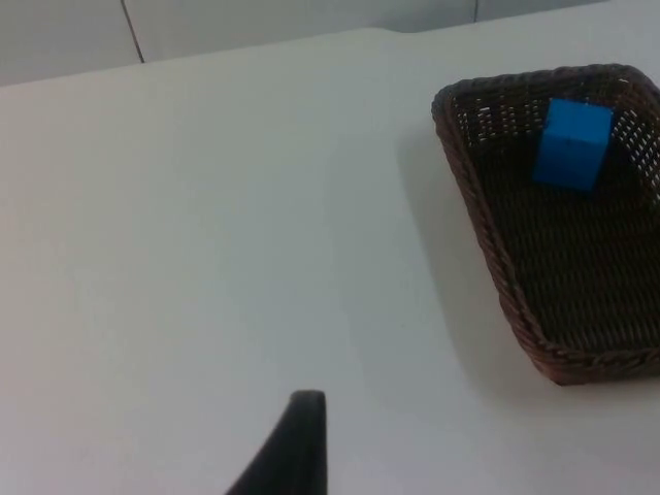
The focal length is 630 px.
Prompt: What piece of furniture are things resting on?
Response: Table

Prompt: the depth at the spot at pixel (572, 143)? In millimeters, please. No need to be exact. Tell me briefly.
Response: Approximately 501 millimeters.

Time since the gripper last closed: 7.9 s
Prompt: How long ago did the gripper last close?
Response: The gripper last closed 7.9 s ago.

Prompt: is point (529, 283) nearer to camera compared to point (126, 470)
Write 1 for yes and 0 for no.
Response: 0

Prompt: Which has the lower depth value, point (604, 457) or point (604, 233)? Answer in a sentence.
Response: Point (604, 457) is the nearer one.

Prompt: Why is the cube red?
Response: The cube isn't red; it's blue.

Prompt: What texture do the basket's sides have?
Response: Woven

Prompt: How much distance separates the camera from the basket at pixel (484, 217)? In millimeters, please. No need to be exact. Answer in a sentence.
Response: The basket at pixel (484, 217) sits about 450 millimeters away.

